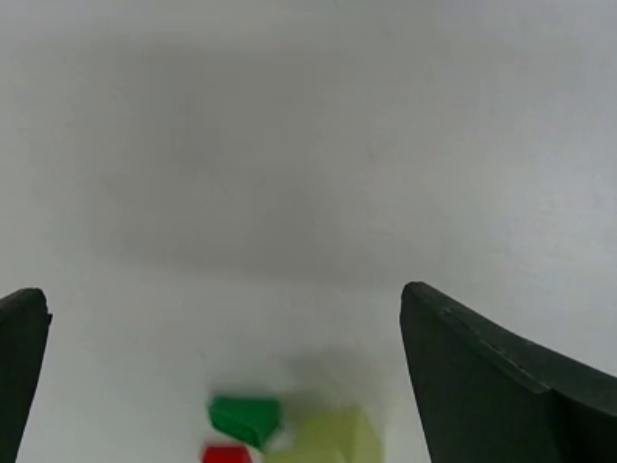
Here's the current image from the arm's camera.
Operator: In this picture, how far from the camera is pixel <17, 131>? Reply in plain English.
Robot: From where the picture was taken, pixel <17, 131> is about 24.0cm away.
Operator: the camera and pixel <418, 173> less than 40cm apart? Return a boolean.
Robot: true
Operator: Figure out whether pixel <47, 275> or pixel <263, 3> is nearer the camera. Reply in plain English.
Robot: Of pixel <263, 3> and pixel <47, 275>, the one in front from the camera's view is pixel <263, 3>.
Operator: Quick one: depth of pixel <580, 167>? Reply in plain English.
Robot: Pixel <580, 167> sits 21.9cm from the camera.
